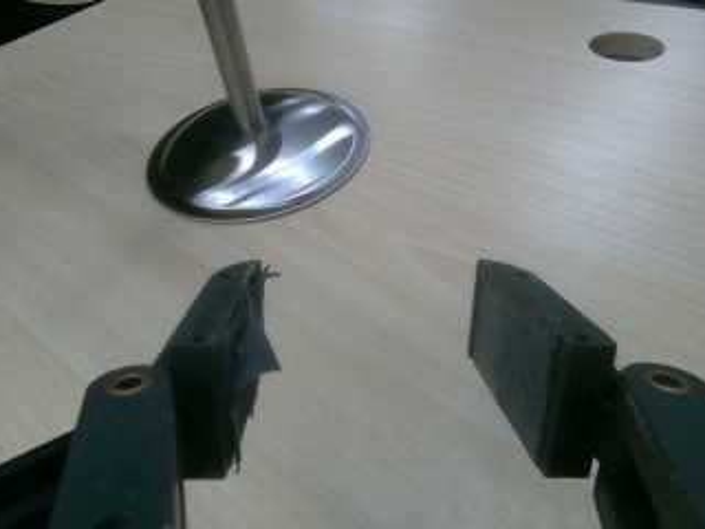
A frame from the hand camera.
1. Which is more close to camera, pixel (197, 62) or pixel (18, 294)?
pixel (18, 294)
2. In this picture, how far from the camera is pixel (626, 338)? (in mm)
~214mm
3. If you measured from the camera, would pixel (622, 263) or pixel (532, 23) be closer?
pixel (622, 263)
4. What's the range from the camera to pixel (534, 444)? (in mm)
~79mm
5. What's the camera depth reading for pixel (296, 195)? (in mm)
~285mm
